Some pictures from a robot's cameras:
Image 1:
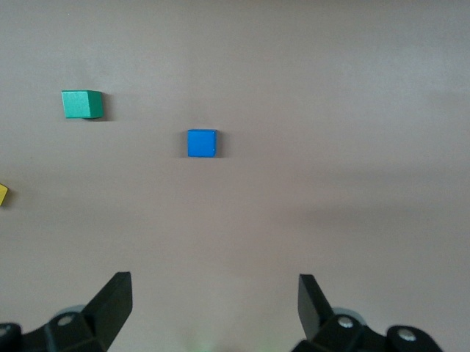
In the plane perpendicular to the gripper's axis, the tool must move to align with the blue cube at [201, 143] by 5.2 centimetres left and 8.0 centimetres up.
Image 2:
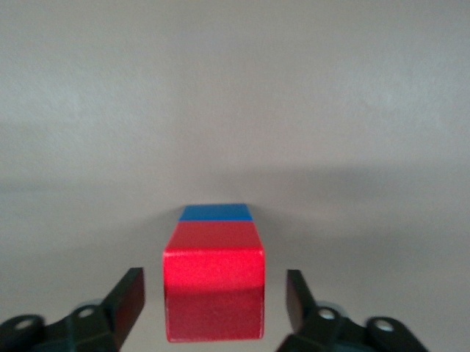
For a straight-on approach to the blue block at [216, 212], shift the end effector 0.3 centimetres left and 3.0 centimetres up.
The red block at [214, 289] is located 3.1 centimetres from the end effector's fingertips.
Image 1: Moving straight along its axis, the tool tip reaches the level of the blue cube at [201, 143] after 38.3 centimetres.
